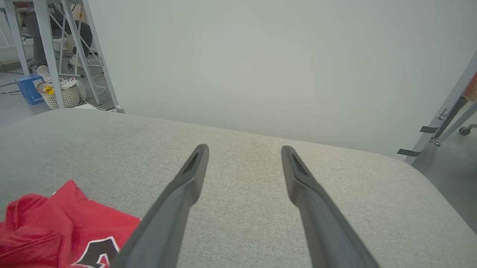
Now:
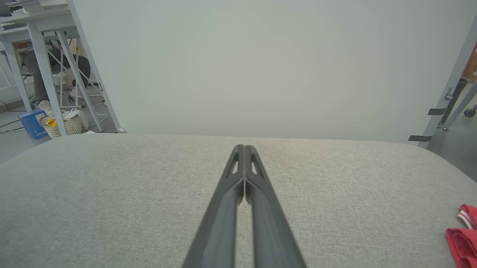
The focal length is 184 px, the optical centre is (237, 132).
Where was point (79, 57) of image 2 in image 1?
[82, 24]
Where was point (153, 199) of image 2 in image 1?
[144, 185]
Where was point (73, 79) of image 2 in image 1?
[73, 47]
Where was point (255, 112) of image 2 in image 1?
[253, 107]
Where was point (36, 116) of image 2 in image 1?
[34, 81]
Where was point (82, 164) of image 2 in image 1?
[78, 141]
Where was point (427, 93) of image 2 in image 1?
[422, 110]
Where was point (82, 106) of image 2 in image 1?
[81, 76]
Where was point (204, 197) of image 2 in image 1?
hidden
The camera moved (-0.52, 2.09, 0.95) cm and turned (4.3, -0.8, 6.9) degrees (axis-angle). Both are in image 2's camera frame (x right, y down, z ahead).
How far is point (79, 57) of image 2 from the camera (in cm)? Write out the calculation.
Match in image 1: (82, 24)
Lens distortion: too large to triangulate
Depth ≈ 193.0 cm
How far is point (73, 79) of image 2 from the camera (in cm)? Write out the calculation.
Match in image 1: (73, 47)
Lens distortion: too large to triangulate
Depth ≈ 196.4 cm
